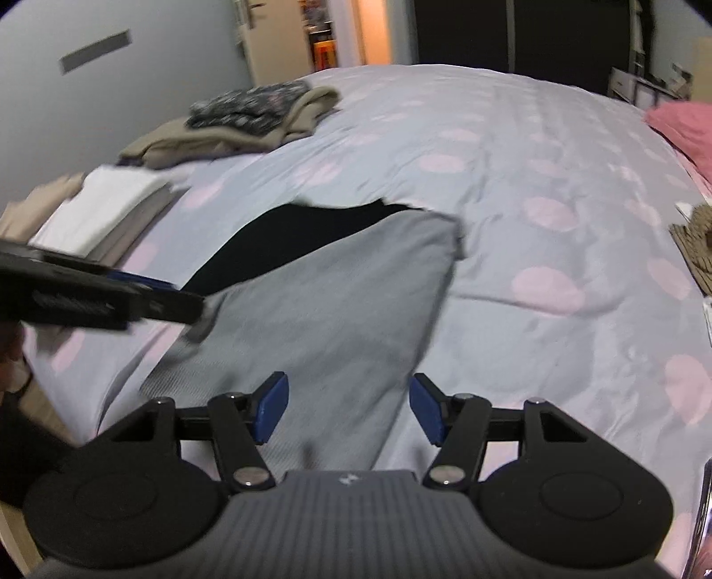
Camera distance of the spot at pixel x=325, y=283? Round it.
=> 26 centimetres
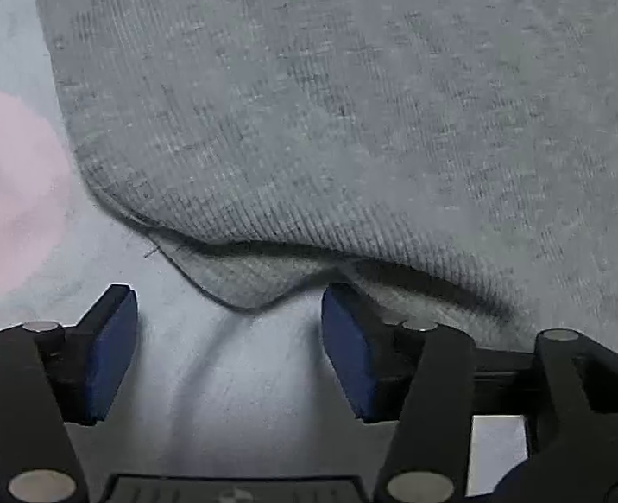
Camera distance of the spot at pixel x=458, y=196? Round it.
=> 22 centimetres
